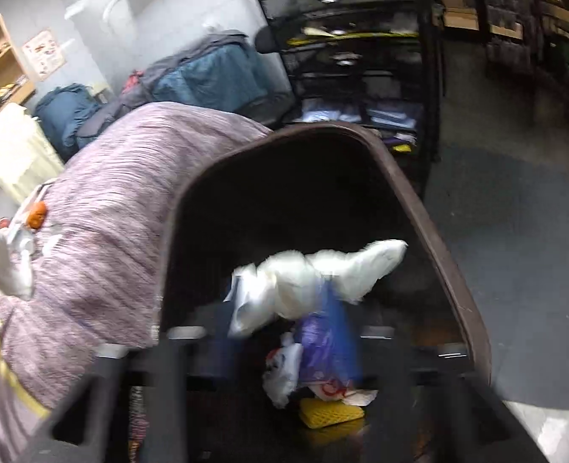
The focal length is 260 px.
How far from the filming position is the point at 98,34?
1439mm

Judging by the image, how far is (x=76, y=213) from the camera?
8.43 inches

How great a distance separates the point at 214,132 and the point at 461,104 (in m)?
1.67

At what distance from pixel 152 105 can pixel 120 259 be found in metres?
0.31

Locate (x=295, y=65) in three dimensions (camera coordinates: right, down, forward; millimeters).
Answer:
(27, -406, 548)

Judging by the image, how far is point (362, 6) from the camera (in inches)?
13.10

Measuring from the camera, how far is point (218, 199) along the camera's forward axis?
28.2cm

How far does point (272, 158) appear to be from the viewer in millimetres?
270

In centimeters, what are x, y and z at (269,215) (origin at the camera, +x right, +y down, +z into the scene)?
(-1.9, -2.0, 32.4)

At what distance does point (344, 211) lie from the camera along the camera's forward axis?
316 mm

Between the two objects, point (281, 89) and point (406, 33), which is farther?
point (281, 89)

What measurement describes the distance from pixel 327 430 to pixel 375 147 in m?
0.33

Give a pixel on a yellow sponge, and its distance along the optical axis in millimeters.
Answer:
[330,412], 283 millimeters

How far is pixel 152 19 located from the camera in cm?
110.8

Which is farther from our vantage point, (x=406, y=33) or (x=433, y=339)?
(x=406, y=33)

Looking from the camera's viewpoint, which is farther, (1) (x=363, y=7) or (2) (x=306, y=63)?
(2) (x=306, y=63)

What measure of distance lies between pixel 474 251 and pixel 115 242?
0.95 meters

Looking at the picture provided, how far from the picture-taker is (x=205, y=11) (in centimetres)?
94.0
